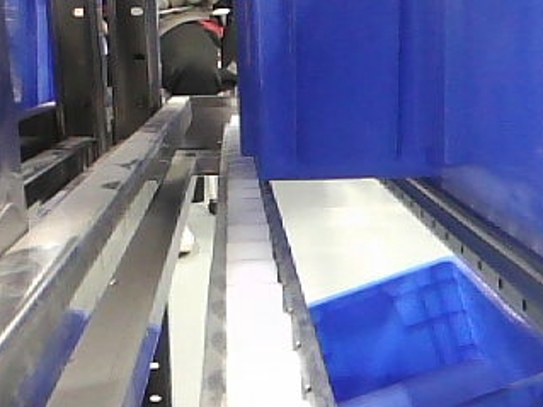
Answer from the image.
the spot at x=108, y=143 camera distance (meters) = 0.930
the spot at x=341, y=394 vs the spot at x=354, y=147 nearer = spot at x=354, y=147
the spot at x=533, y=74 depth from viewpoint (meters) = 0.345
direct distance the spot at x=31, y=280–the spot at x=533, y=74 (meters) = 0.215
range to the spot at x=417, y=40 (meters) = 0.525
